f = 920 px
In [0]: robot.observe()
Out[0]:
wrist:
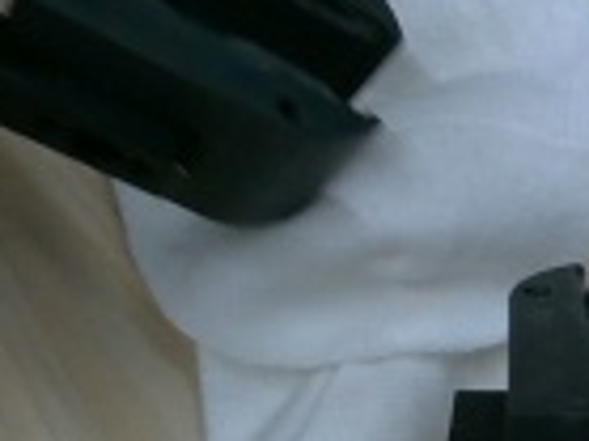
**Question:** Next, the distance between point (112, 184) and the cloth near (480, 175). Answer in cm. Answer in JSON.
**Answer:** {"answer_cm": 7.8}

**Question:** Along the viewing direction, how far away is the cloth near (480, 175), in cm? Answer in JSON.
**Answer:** {"answer_cm": 11.3}

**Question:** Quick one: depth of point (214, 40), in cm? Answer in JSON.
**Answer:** {"answer_cm": 10.8}

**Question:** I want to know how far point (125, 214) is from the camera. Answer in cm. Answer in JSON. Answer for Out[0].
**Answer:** {"answer_cm": 15.6}

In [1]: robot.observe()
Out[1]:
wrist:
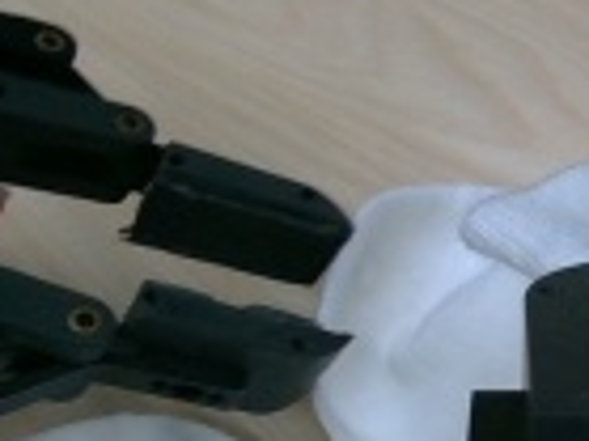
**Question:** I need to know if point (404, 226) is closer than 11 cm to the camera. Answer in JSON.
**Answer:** {"answer": false}

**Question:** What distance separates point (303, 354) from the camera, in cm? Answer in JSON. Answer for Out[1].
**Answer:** {"answer_cm": 16.9}

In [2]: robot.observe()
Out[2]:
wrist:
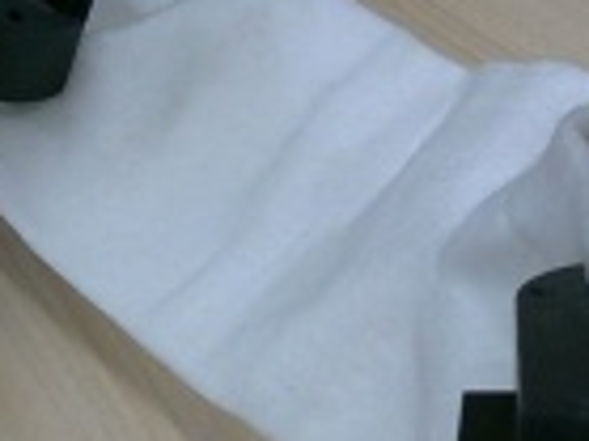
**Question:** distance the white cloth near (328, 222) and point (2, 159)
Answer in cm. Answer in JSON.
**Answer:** {"answer_cm": 7.0}

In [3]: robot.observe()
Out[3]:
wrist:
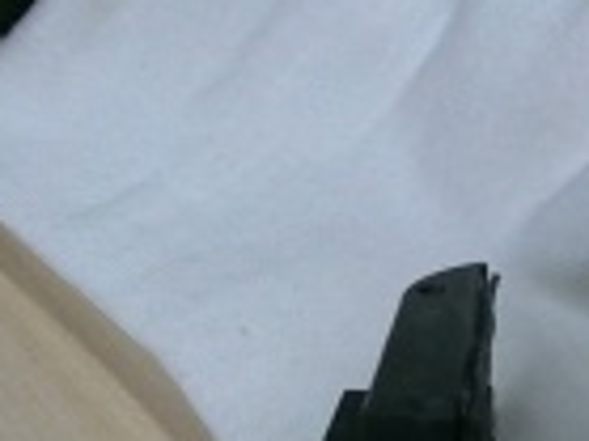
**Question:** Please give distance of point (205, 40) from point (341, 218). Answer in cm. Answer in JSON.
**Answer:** {"answer_cm": 5.1}

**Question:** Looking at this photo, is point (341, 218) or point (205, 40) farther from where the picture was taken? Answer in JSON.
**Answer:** {"answer": "point (205, 40)"}

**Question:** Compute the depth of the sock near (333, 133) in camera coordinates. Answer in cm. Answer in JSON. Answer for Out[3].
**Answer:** {"answer_cm": 14.1}

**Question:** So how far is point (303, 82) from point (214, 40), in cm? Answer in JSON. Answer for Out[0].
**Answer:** {"answer_cm": 1.1}

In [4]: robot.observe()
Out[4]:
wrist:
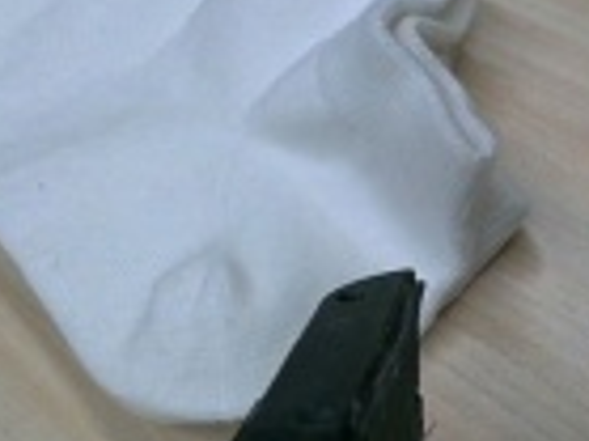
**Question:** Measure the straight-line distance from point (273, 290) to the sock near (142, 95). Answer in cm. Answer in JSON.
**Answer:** {"answer_cm": 5.9}

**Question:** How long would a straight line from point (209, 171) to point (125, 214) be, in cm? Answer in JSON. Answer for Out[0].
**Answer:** {"answer_cm": 4.7}

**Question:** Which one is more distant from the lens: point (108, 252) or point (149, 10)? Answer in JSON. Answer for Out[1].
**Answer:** {"answer": "point (149, 10)"}

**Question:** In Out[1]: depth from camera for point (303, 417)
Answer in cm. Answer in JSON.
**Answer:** {"answer_cm": 20.6}

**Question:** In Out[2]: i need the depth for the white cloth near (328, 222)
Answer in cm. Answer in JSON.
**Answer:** {"answer_cm": 18.5}

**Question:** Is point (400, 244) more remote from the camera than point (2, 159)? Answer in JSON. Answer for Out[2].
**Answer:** {"answer": false}

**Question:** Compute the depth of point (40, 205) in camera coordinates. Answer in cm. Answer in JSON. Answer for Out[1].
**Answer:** {"answer_cm": 28.2}

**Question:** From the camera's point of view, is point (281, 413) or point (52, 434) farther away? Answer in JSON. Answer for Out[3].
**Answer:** {"answer": "point (52, 434)"}

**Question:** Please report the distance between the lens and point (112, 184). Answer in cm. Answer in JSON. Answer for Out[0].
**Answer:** {"answer_cm": 17.1}

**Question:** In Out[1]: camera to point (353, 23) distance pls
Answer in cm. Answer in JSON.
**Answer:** {"answer_cm": 28.9}

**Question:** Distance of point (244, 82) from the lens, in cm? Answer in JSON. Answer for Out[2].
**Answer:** {"answer_cm": 20.4}

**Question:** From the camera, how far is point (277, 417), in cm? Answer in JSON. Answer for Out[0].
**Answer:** {"answer_cm": 12.3}

